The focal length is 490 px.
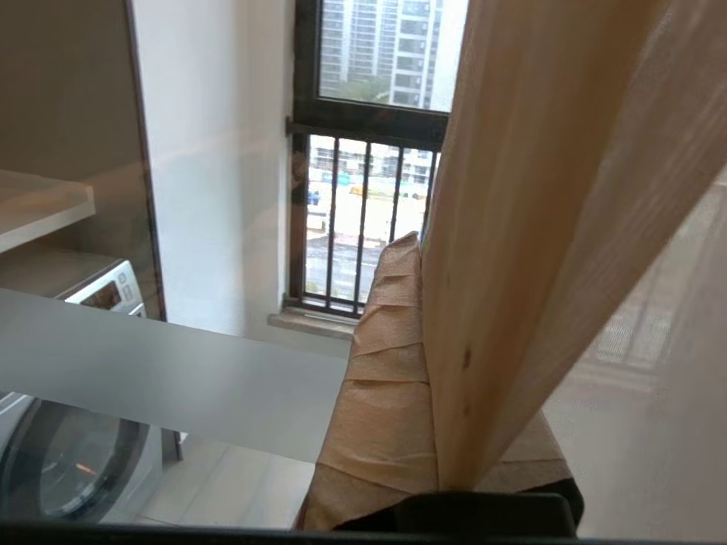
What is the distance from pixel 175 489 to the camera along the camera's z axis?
4.981 ft

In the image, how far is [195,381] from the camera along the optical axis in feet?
0.98

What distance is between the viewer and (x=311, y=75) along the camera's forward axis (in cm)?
159.9

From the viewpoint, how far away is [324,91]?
161.9cm

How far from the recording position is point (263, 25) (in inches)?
58.38

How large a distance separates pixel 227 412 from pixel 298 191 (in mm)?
1517

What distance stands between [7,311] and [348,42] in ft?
4.78

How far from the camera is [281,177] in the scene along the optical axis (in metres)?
1.69

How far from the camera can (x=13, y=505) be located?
969mm

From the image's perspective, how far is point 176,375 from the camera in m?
0.30

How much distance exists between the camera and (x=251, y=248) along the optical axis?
1.75 m

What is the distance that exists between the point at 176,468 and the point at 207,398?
4.874 feet

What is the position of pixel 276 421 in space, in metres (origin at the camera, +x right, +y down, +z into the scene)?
(-0.051, 0.089, 0.294)

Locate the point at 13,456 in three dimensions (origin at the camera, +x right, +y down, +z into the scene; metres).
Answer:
(-0.659, 0.347, 0.945)

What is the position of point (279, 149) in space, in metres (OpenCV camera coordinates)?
(-0.274, -0.405, 1.650)
